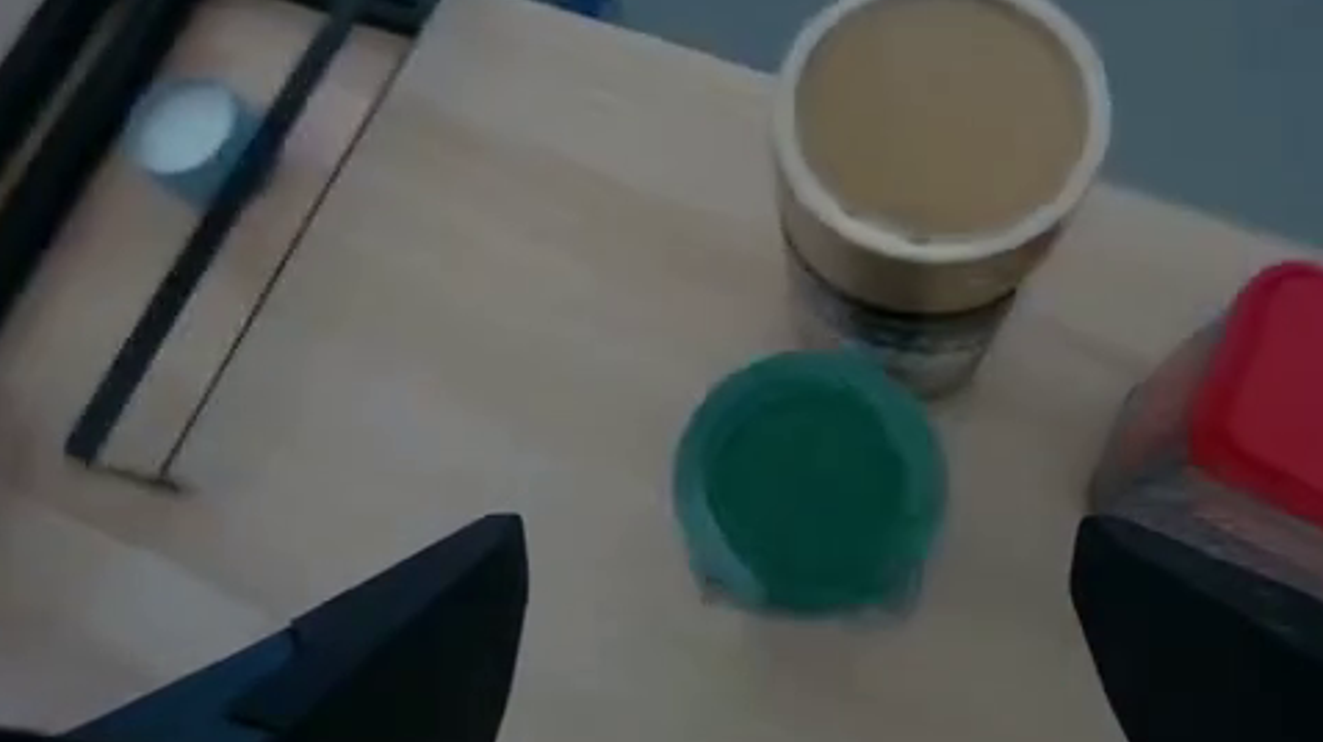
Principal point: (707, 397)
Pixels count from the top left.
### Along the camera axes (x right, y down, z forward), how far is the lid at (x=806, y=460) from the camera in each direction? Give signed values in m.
[0.016, 0.010, 0.147]

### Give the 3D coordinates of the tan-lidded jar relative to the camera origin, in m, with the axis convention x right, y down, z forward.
[0.041, -0.050, 0.158]

